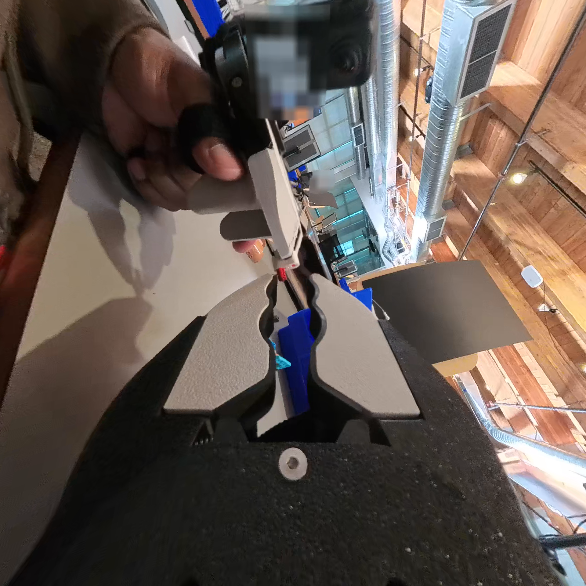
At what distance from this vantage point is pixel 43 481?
0.294 ft

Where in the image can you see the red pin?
(281,273)

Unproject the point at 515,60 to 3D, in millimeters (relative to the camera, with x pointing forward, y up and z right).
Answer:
(2671, 2528, 2412)

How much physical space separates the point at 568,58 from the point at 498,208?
5.152ft

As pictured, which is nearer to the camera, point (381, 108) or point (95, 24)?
point (95, 24)

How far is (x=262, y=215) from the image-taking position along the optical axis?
0.178 m

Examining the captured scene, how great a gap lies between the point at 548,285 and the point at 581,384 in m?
1.664

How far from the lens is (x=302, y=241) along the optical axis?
71.3cm

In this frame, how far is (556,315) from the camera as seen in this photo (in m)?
3.413

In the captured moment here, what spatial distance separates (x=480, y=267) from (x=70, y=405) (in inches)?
39.85

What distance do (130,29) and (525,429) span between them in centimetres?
733.2

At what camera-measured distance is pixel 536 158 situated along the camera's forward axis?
9.325ft

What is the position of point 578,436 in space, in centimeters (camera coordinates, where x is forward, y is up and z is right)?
(389.5, -228.0, 452.3)

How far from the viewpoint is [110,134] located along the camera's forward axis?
0.550 ft

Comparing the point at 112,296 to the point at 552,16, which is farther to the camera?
the point at 552,16

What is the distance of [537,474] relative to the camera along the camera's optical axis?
14.578 ft

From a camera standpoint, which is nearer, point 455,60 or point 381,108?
point 455,60

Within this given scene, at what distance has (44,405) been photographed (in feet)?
0.320
